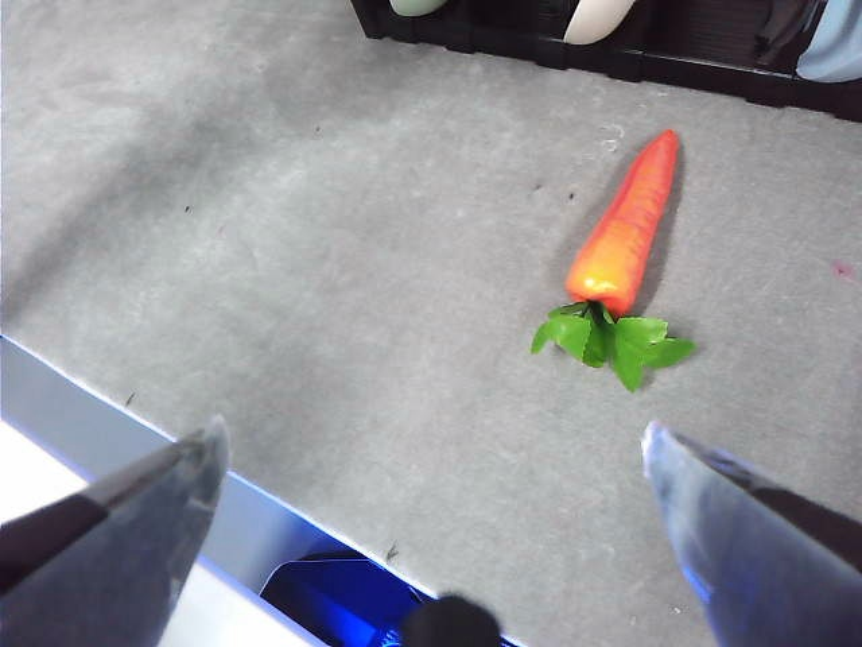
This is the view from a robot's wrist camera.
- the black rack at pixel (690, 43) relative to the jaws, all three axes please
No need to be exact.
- To get to the black rack: 17 cm right, 10 cm up and 35 cm forward.
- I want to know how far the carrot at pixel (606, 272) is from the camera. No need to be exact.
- Estimated at 33 cm.
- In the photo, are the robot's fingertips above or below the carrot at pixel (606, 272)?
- In the photo, the robot's fingertips are below the carrot at pixel (606, 272).
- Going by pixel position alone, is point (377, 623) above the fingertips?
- No.
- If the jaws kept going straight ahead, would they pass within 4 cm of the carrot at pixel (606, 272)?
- no
